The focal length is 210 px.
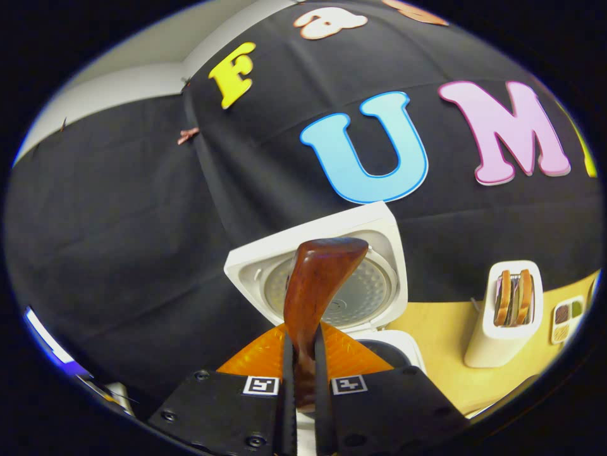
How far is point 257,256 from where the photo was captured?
0.791 feet

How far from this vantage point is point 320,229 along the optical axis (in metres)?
0.23

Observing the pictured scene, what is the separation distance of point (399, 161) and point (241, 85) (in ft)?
1.91

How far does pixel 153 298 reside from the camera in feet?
2.13

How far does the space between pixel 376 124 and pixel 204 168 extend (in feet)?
1.91

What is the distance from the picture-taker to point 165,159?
0.67m

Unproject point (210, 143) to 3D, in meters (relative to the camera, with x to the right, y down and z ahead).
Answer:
(-0.329, -0.342, 0.611)

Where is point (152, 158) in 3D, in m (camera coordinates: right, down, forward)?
(-0.657, -0.353, 0.655)

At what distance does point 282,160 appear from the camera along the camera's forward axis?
0.56 metres

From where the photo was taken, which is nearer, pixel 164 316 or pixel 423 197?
pixel 423 197

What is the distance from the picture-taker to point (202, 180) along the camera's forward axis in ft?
2.15

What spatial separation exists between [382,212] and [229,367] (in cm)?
20.8

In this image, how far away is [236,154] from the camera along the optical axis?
23.48 inches

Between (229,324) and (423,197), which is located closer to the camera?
(423,197)

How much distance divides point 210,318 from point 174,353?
303mm

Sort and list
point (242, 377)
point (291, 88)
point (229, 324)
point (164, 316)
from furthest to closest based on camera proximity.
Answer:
1. point (229, 324)
2. point (164, 316)
3. point (291, 88)
4. point (242, 377)

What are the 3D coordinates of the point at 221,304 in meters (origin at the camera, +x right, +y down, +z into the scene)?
(-0.377, 0.396, 0.824)

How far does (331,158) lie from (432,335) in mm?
587

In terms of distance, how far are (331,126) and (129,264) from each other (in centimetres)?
91.9

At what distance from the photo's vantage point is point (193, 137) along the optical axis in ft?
2.08

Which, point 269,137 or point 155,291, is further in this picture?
point 155,291

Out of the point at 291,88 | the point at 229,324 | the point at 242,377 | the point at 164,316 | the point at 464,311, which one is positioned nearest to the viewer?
the point at 242,377

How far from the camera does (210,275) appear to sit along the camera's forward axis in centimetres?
78.6
